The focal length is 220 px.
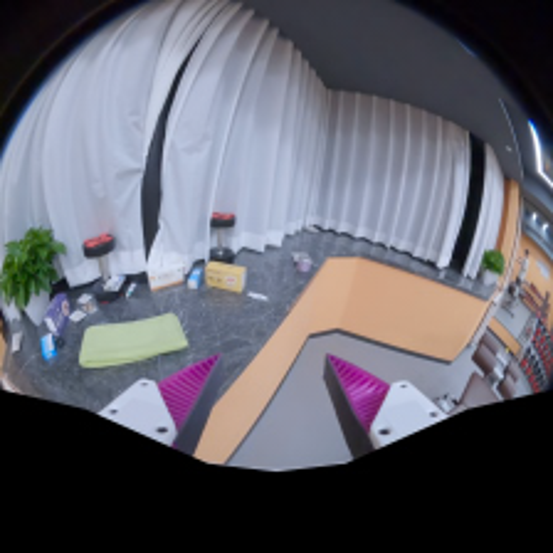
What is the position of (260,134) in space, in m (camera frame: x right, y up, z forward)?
(-0.090, 0.783, 1.012)

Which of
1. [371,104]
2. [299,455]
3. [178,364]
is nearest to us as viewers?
[178,364]

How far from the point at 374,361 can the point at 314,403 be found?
0.782 meters

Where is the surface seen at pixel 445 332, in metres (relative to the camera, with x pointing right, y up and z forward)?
(1.745, -0.582, 1.652)

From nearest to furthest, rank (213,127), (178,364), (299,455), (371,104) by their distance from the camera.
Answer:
(178,364) → (213,127) → (299,455) → (371,104)

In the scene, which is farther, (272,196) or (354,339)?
(354,339)

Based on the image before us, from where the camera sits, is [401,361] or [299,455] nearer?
[299,455]

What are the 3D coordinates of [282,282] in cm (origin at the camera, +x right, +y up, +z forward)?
(2.9, -3.4, 107.7)

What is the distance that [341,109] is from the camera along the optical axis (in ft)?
5.257

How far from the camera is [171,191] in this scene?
78.7 cm

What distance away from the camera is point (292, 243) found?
164.8cm

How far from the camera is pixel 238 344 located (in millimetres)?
672

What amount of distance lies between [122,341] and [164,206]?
1.908 feet

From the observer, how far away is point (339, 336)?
81.91 inches

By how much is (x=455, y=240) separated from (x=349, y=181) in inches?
50.29

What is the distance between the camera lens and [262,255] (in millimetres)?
1358

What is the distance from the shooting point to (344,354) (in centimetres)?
187.1

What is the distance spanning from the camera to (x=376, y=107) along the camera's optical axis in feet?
4.833

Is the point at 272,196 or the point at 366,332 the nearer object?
the point at 272,196

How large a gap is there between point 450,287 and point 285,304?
1.662m

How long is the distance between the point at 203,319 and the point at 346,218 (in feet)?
5.872

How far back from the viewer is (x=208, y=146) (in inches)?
30.18

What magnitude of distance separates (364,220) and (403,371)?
1.563 metres
